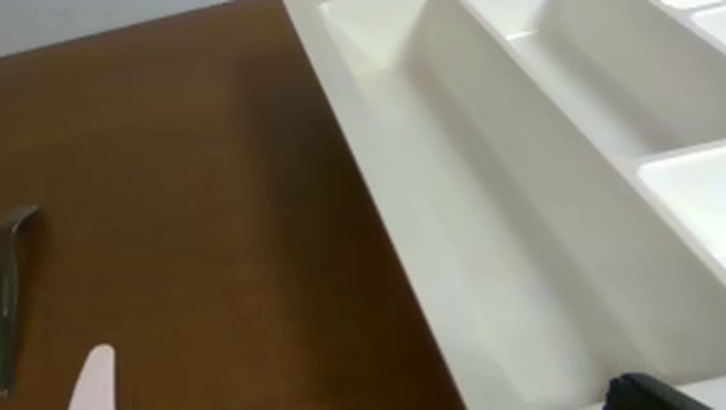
**Question:** How distant is point [423, 159] from point [129, 309]? Give it in centimeters.
**Answer:** Close to 16.6 cm.

**Question:** Roughly how much farther back than point [534, 122] is point [416, 72]? Give it in centimeters.
**Answer:** By about 10.8 cm.

**Question:** What's the as-the-crow-flies distance from point [534, 122] to point [416, 72]? Give it in centimeters.
**Answer:** About 12.4 cm, straight-line.

